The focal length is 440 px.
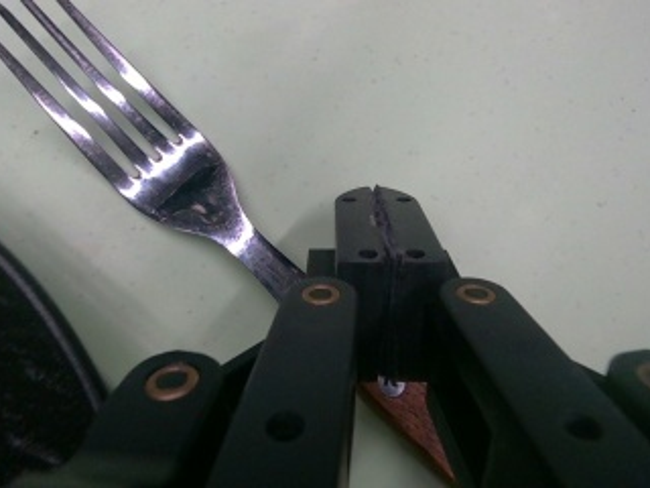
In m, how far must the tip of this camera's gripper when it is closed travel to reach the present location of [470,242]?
0.024

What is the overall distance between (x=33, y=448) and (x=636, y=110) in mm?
173

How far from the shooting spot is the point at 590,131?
125 millimetres

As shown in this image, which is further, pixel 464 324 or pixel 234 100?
pixel 234 100

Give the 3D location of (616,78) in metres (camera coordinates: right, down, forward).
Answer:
(0.089, -0.050, 0.130)

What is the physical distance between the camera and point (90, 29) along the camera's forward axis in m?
0.119

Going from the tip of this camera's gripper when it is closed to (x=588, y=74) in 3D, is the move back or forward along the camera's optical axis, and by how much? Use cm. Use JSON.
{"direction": "forward", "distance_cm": 1.8}

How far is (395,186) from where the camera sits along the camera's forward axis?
4.56 inches

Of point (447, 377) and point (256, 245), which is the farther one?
point (256, 245)

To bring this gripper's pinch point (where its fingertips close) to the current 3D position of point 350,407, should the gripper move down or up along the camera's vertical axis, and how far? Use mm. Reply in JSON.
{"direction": "down", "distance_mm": 18}

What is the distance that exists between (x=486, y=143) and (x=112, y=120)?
9.9 cm

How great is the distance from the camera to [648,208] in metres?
0.121

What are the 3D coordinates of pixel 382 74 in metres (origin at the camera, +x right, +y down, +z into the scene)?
(0.016, -0.048, 0.123)

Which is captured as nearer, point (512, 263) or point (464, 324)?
point (464, 324)

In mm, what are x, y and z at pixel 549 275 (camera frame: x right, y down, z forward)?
(59, 8, 114)

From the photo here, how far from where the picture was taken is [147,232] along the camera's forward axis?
0.355 feet

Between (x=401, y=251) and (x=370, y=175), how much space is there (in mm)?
40

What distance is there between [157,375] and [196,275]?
47 millimetres

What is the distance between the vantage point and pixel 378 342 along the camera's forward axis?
0.080 m

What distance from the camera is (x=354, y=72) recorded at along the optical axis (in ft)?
0.402

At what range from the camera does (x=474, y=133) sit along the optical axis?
121mm

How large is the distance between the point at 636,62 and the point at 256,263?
130 mm

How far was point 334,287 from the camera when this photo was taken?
77 mm

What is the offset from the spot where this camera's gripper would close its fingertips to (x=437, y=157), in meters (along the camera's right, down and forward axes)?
(0.017, -0.026, 0.008)
